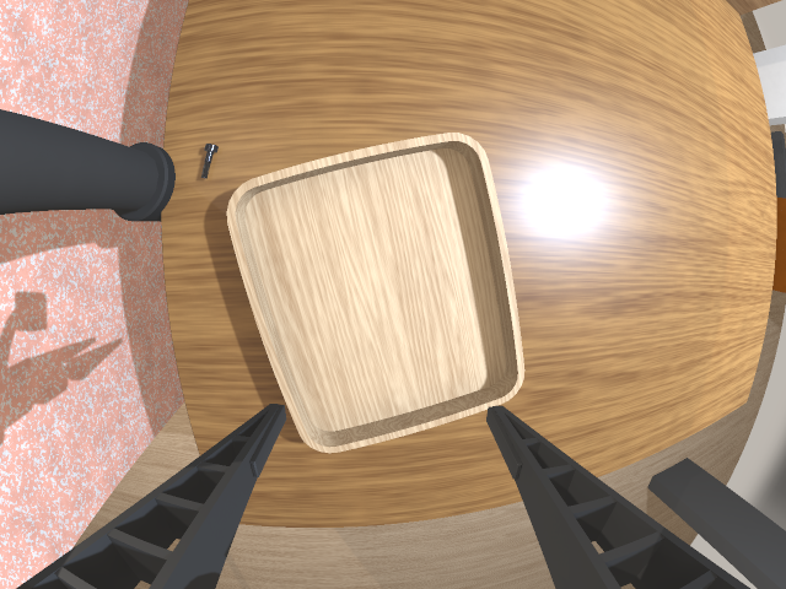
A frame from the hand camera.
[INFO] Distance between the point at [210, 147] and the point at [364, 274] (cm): 21.4 cm
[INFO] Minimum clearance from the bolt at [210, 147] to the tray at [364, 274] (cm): 4.9 cm
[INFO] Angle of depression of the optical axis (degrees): 77°
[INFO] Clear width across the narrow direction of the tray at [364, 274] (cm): 24.4 cm
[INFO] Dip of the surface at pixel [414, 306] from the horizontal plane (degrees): 0°
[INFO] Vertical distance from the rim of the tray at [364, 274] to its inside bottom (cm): 3.2 cm
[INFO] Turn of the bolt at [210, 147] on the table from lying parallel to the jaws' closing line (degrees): 77°
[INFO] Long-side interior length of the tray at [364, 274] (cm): 28.2 cm
